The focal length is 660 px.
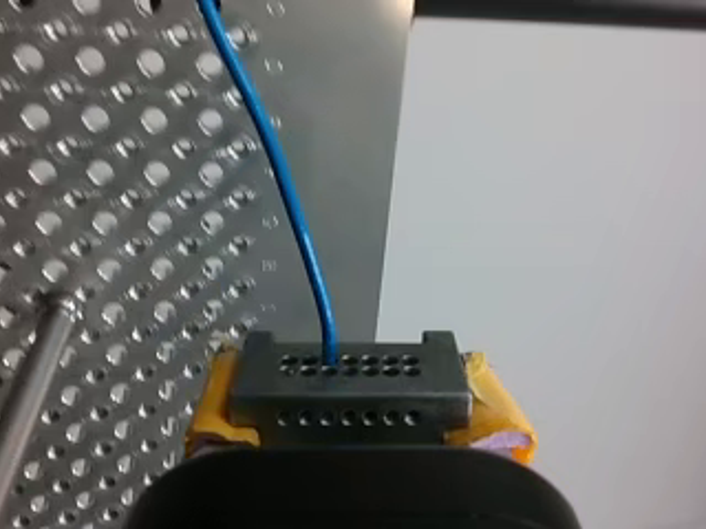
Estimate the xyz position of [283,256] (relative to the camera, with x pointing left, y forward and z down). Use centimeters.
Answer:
(2.9, 27.4, -0.3)

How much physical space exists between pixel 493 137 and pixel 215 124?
0.468ft

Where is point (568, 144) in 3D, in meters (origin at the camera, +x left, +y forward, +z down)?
(-0.109, 0.342, -0.061)

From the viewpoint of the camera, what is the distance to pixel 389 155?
0.265 m

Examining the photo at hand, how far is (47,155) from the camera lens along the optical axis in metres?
0.239

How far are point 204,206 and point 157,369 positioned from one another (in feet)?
0.255

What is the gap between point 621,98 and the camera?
335 millimetres

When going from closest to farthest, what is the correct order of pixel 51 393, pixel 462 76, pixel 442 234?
1. pixel 51 393
2. pixel 462 76
3. pixel 442 234

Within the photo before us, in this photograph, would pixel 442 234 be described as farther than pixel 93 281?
Yes

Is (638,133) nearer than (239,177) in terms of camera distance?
No

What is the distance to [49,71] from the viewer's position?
0.228 metres

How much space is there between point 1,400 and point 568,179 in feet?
0.956

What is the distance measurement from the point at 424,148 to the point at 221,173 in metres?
0.108

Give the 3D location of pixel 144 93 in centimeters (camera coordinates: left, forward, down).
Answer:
(7.4, 23.7, -6.1)

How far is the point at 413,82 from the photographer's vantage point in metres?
0.300

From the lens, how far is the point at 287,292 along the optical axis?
281mm

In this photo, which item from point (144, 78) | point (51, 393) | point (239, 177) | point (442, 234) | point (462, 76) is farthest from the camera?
point (442, 234)

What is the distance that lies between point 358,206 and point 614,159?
0.546ft

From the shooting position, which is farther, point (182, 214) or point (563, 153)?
point (563, 153)

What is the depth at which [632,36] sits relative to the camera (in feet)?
1.028

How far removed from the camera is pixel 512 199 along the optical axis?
346 mm

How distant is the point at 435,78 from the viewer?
30.2 centimetres
